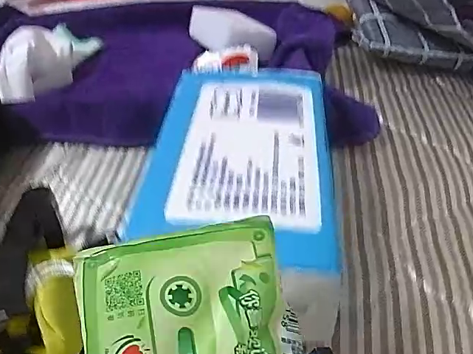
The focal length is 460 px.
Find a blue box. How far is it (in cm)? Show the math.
Pixel: (241, 146)
Opposite edges: (132, 207), (336, 207)
Span in the image = 336 − 132 = 204 px
True span ≈ 8.6 cm
Distance from the camera = focal length × true span / span in the image = 460 × 8.6 / 204 = 19.4 cm
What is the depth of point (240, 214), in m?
0.181
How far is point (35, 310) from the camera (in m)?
0.198
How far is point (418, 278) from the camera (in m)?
0.227
